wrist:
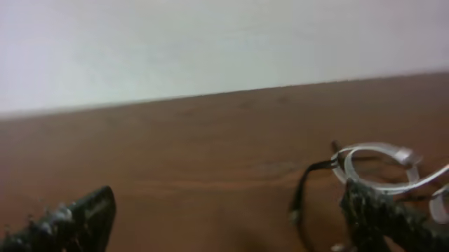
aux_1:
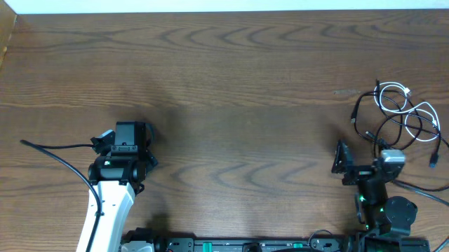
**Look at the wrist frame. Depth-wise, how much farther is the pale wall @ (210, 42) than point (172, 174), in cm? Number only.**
19.4

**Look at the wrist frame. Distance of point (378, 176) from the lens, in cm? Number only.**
31.1

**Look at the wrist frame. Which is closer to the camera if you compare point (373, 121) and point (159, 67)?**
point (373, 121)

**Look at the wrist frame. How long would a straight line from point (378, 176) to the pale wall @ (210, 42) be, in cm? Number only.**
44.8

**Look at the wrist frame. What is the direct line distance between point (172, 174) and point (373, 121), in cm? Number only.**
38.4

